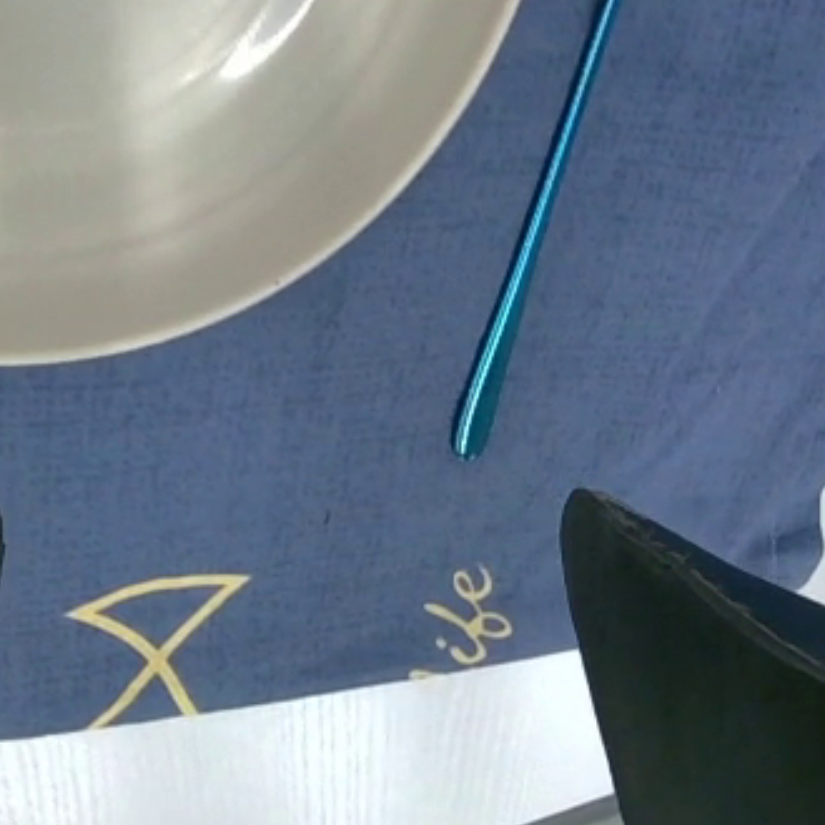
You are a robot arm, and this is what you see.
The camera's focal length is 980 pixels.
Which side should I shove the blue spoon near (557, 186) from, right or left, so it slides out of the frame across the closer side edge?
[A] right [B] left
B

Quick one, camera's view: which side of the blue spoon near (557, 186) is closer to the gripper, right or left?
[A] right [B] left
B

